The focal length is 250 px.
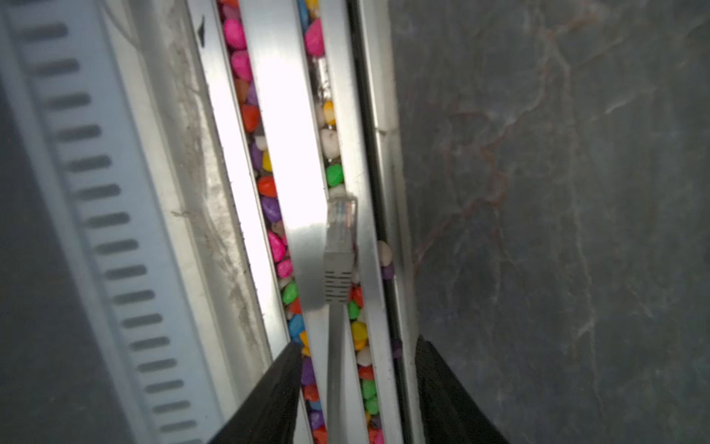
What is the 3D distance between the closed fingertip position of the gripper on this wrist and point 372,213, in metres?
0.054

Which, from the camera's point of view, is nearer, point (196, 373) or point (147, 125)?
point (147, 125)

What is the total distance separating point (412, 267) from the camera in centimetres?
11.6

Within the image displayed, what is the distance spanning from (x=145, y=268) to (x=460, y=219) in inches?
5.50

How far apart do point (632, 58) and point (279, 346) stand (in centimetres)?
19.9

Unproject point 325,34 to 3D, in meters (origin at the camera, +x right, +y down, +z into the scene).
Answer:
(-0.013, -0.066, 0.098)

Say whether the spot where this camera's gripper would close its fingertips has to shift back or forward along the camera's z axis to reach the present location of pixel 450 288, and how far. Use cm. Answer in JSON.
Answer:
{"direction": "forward", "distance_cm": 2.5}

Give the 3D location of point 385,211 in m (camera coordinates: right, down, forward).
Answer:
(0.012, -0.001, 0.115)

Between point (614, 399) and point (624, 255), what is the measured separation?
0.080 meters

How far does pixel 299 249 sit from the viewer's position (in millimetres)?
114

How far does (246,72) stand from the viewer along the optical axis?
10.0 centimetres

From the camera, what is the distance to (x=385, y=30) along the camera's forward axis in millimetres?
99

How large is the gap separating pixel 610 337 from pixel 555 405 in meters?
0.045

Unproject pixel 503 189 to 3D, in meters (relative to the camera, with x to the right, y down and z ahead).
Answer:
(0.065, -0.010, 0.112)

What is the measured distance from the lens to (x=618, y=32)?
0.340ft

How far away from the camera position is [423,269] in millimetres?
117

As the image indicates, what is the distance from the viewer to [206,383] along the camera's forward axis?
0.120m

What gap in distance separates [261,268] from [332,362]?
56 mm

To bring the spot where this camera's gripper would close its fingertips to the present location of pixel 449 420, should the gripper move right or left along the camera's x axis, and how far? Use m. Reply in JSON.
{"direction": "right", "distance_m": 0.025}

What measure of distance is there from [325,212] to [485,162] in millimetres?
73

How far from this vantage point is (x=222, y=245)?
0.358 ft

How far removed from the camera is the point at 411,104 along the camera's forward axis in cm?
10.3

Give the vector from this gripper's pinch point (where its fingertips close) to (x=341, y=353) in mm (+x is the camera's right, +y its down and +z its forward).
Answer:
(-7, 15, 30)
